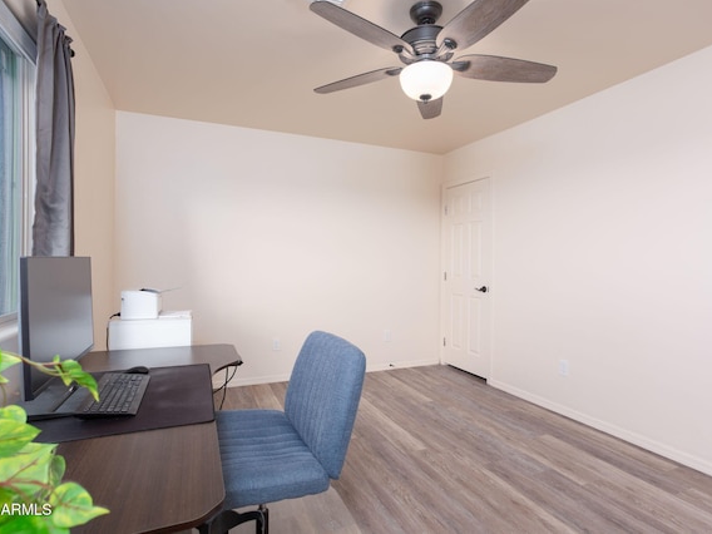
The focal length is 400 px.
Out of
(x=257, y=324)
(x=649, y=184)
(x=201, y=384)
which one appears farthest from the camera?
(x=257, y=324)

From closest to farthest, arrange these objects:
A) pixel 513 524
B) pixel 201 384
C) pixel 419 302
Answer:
pixel 201 384 < pixel 513 524 < pixel 419 302

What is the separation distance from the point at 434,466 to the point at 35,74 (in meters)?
2.83

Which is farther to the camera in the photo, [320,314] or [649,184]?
[320,314]

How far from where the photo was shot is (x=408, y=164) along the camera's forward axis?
14.5 feet

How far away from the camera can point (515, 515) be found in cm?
187

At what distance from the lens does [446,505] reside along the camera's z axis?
1.95m

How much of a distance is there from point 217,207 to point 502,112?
2.60 metres

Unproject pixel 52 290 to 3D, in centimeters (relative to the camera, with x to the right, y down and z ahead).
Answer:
(-90, 7, 118)

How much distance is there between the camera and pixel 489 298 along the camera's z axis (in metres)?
3.83

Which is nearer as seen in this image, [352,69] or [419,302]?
[352,69]

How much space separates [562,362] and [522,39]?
234 centimetres

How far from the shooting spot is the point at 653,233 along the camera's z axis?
253 cm

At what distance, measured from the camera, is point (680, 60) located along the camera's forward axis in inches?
94.0

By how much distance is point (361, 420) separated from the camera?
294 centimetres

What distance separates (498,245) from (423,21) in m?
2.30

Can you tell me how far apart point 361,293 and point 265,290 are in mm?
1012

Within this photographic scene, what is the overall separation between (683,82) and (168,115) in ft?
12.4

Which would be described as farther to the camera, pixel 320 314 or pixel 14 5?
pixel 320 314

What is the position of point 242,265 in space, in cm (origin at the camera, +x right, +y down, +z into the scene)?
(-106, -2, 373)

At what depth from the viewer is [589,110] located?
2.92 meters

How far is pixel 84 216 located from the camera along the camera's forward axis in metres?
2.49

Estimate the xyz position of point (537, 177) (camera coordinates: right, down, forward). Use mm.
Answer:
(1544, -764, 3349)
